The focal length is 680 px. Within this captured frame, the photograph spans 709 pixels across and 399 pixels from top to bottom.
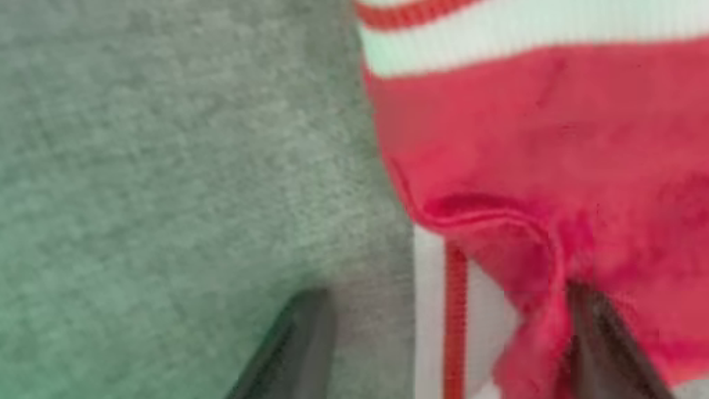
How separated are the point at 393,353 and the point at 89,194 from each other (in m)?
0.044

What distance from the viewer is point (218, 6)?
0.287ft

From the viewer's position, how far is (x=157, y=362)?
91 millimetres

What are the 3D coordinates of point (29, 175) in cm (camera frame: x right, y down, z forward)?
(-3.7, -0.3, 8.5)

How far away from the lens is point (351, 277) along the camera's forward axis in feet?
0.311

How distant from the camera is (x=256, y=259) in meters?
0.092

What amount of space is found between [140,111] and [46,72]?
0.036 ft

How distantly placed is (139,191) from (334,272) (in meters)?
0.027

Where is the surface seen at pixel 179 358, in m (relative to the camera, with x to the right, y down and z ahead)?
(-0.022, 0.020, 0.091)

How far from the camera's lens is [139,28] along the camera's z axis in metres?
0.086

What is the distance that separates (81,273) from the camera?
8.7 cm

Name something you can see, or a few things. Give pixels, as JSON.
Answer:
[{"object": "garment", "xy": [683, 171]}]

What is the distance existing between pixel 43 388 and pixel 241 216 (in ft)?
0.102

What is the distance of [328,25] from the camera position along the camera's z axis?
9.1cm

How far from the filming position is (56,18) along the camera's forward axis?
0.084m
